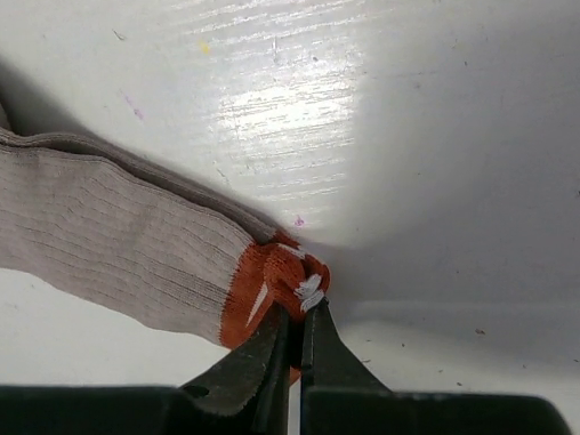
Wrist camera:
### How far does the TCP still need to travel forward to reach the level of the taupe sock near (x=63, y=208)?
2.9 centimetres

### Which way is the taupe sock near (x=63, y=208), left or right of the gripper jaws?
left

